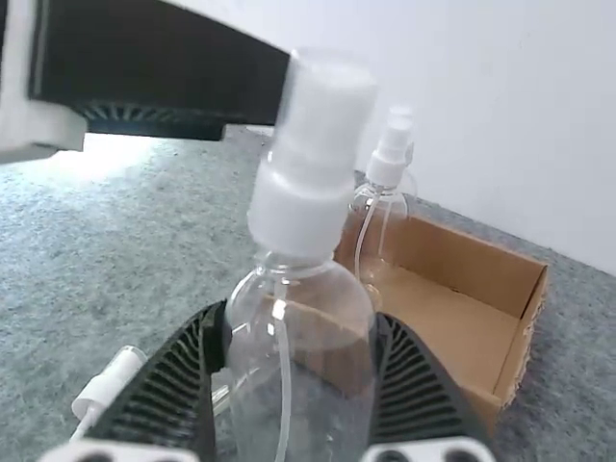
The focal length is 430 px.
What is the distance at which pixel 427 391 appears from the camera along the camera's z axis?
0.316 feet

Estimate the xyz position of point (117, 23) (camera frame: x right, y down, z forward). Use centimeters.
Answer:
(-3.8, -4.0, 8.3)

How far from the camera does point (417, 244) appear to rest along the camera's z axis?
1.271 feet

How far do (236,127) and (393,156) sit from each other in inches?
19.22

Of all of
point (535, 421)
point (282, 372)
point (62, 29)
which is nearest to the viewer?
point (62, 29)

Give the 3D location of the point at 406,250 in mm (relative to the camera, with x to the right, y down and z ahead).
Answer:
(82, 17, 395)

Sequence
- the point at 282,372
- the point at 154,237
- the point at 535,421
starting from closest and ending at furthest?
the point at 282,372
the point at 535,421
the point at 154,237

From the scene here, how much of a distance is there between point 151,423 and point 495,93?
0.48 m

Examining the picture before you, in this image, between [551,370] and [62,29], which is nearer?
[62,29]

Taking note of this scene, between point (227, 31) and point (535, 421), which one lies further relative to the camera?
point (535, 421)

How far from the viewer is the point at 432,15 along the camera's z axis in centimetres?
47.7

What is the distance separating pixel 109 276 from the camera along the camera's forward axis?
34.7 cm

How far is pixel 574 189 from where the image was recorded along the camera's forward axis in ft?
1.49

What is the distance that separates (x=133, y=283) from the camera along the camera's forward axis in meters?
0.34

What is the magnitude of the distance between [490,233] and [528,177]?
0.07 m

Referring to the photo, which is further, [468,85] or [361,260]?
[468,85]

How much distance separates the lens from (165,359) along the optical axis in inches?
4.19

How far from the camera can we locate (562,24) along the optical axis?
1.328 ft

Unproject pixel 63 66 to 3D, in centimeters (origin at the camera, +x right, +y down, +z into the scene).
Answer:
(-4.8, -3.1, 8.2)

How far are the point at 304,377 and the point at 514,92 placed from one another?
433mm

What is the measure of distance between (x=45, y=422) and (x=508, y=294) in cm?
33.7

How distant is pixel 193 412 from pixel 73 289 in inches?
11.19

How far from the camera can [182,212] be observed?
45.3 centimetres
